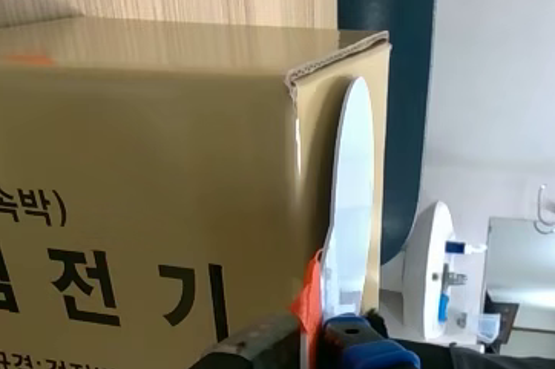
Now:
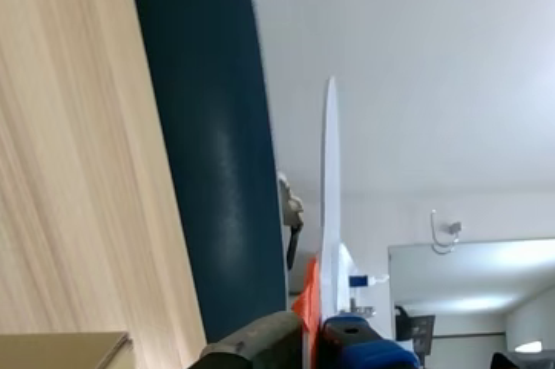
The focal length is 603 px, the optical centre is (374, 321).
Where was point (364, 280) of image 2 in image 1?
[460, 248]
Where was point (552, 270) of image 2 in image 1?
out of view
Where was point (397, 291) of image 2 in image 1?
[489, 268]
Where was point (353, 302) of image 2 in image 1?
[446, 268]
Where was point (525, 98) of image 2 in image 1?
out of view
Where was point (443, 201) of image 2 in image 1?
[554, 180]
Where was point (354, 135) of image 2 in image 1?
[477, 97]
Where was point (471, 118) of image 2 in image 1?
out of view
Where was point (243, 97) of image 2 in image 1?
out of view
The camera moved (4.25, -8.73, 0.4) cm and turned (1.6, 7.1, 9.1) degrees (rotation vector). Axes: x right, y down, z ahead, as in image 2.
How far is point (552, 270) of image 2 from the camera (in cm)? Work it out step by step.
In image 1: out of view, so can't triangulate
Depth by eye ≈ 277.9 cm
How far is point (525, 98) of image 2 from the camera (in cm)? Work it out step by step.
In image 1: out of view, so can't triangulate
Depth by eye ≈ 184.6 cm
